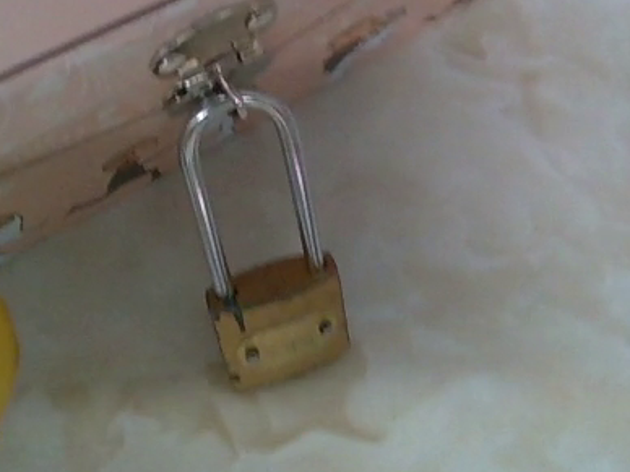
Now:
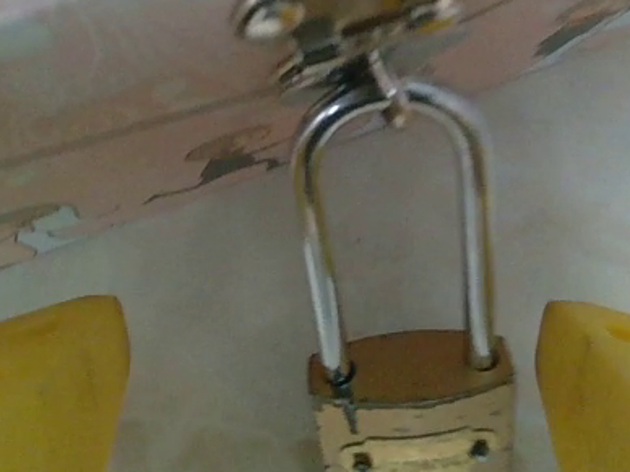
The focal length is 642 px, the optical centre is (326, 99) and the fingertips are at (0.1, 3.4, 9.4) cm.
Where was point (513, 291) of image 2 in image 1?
[335, 231]
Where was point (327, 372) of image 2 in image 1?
[218, 295]
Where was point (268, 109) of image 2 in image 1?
[160, 122]
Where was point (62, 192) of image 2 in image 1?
[22, 201]
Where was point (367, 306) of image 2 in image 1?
[237, 256]
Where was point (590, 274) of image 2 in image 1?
[383, 211]
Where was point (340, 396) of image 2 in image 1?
[230, 306]
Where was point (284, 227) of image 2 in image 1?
[168, 224]
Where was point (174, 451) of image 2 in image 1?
[112, 399]
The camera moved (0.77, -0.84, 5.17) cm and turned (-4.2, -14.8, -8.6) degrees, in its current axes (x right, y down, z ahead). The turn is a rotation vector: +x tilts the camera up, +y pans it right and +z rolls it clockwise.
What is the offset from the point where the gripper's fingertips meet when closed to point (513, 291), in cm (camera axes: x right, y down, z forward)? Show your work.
Match in image 1: (335, 231)
Lens distortion: small
Without the rotation = (335, 231) rotated by (4.2, 14.8, 8.6) degrees = (486, 199)
Shift in y = 199 - 291 = -92 px
Pixels from centre = 199 - 99 = 100 px
Depth = (focal length × move down - pixels from centre × move ahead) / shift = (642 × (-0.84) - 100 × 5.17) / (-92) = (-539.28 - 517) / (-92) = -1056.28 / (-92) = 11.5 cm
Right of the camera = (x - centre x) × depth / focal length = (513 - 326) × 11.5 / 642 = 3.3 cm
Down from the camera = (y - centre y) × depth / focal length = (291 - 99) × 11.5 / 642 = 3.4 cm
Offset = (right, down, depth) - fingertips = (3.3, 3.4, 11.5) - (0.1, 3.4, 9.4) = (3.2, 0.0, 2.1) cm
Is that point where the fingertips would close? no
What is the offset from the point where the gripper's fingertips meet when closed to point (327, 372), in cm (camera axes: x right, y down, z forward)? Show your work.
Match in image 1: (218, 295)
Lens distortion: small
Without the rotation = (218, 295) rotated by (4.2, 14.8, 8.6) degrees = (361, 237)
Shift in y = 237 - 372 = -135 px
Pixels from centre = 237 - 99 = 138 px
Depth = (focal length × move down - pixels from centre × move ahead) / shift = (642 × (-0.84) - 138 × 5.17) / (-135) = (-539.28 - 713.46) / (-135) = -1252.74 / (-135) = 9.3 cm
Right of the camera = (x - centre x) × depth / focal length = (327 - 326) × 9.3 / 642 = 0.0 cm
Down from the camera = (y - centre y) × depth / focal length = (372 - 99) × 9.3 / 642 = 4.0 cm
Offset = (right, down, depth) - fingertips = (0.0, 4.0, 9.3) - (0.1, 3.4, 9.4) = (-0.1, 0.6, -0.1) cm
Is that point where the fingertips would close? yes
